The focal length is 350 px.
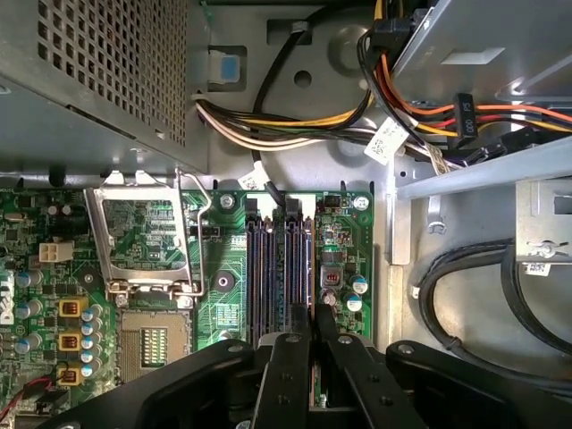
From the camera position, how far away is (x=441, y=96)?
0.566 feet

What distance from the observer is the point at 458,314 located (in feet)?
0.669

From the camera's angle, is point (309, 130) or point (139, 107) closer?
point (139, 107)

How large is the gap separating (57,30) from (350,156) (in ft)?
0.494

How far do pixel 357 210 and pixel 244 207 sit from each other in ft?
0.198

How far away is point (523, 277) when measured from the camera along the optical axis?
0.659 feet

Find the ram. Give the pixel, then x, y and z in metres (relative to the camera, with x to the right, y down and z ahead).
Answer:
(311, 267), at (0.013, 0.025, 0.183)

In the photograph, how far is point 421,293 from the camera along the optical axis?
0.196 meters

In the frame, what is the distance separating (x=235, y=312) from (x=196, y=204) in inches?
2.44

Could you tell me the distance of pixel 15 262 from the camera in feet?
0.630

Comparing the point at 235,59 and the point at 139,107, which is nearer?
the point at 139,107

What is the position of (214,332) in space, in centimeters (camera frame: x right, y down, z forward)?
(-3.9, 6.2, 19.1)

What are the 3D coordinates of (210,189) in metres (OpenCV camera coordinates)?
(-0.041, -0.016, 0.190)

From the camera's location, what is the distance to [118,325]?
0.624 feet

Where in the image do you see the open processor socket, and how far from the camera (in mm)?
[147, 260], 191 mm

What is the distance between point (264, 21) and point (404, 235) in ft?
0.470

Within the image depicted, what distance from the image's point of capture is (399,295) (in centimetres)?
20.2

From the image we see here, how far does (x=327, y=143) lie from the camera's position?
19.9 cm

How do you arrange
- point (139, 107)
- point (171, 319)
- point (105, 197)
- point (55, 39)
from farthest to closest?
point (171, 319) > point (105, 197) > point (139, 107) > point (55, 39)
